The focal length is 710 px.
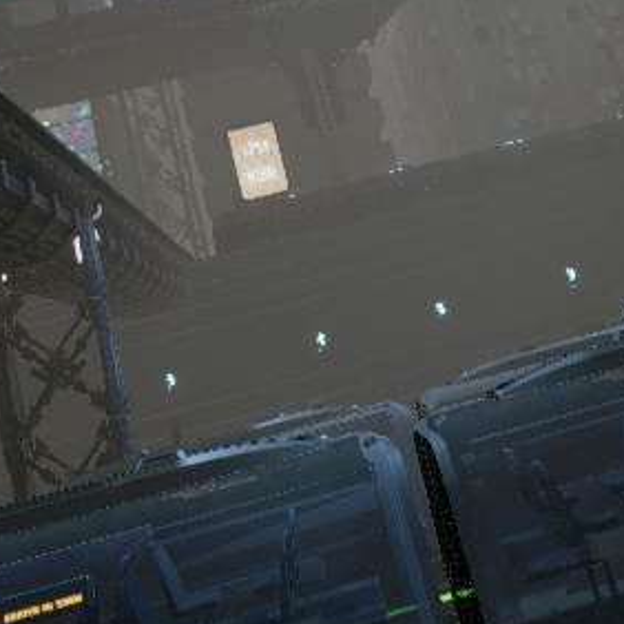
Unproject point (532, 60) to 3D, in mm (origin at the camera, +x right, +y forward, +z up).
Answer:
(14413, 43664, 16517)

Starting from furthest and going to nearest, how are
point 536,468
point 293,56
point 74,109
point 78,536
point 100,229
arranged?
point 74,109 > point 293,56 > point 100,229 > point 78,536 > point 536,468

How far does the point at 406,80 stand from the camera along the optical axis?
5921 centimetres

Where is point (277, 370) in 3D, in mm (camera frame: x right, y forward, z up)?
(-1386, 31415, -2308)

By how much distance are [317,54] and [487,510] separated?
27.3 metres

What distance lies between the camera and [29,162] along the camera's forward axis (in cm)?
1491

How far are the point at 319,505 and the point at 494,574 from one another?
10.9 ft

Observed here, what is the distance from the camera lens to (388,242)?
3152 centimetres

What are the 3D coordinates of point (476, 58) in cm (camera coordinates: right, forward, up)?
(1041, 4224, 1605)

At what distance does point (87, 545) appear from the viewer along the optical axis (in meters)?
9.13

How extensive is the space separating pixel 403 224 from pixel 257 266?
268 inches

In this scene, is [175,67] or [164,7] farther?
[175,67]

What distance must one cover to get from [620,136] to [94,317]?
2589 cm

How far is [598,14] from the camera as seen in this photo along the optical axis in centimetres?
4225

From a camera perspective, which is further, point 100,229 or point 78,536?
point 100,229

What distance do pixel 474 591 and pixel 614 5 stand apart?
47533 millimetres

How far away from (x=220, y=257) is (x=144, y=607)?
2532cm

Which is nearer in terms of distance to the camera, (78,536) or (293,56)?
(78,536)

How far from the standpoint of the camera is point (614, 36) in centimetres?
4366

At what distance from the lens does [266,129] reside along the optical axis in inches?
1697

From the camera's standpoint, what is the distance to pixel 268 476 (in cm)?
3129

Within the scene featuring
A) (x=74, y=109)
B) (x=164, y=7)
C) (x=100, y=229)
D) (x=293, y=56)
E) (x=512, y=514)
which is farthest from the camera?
(x=74, y=109)

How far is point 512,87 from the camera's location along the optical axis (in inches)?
1655
